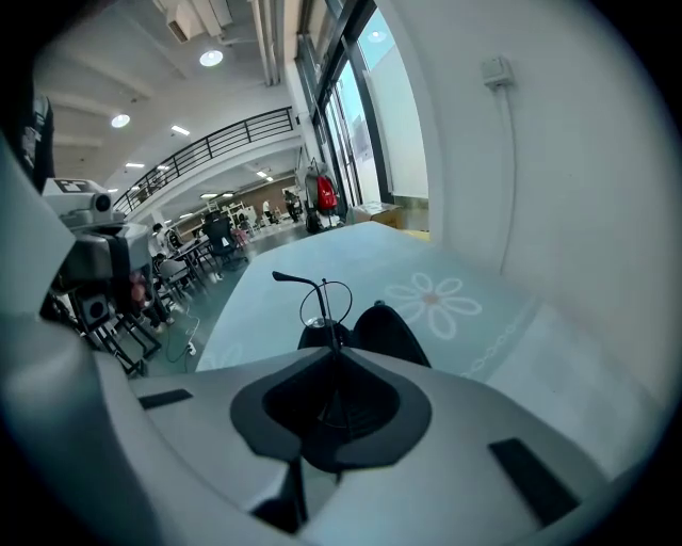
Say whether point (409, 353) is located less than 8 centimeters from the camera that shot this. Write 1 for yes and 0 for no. 0
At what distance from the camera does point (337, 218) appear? 324.8 centimeters
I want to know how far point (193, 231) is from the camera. 422.9 centimeters
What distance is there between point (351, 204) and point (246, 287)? 269.3 centimeters
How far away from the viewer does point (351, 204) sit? 278.1 centimeters
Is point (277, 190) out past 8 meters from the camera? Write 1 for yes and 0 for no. 0
